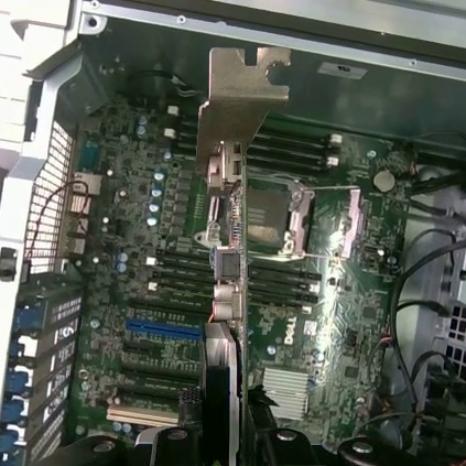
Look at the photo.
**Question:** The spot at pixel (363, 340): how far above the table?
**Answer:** about 16 mm

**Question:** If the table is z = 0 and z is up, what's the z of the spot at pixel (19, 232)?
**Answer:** about 169 mm

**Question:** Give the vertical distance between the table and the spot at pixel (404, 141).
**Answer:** about 18 mm

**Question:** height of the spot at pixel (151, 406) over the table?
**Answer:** about 20 mm

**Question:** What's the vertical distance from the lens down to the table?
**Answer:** about 418 mm

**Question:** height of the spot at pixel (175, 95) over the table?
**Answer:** about 35 mm

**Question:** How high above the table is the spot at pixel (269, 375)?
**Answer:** about 21 mm

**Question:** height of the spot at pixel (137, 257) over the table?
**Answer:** about 19 mm

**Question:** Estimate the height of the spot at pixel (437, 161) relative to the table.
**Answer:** about 0 mm

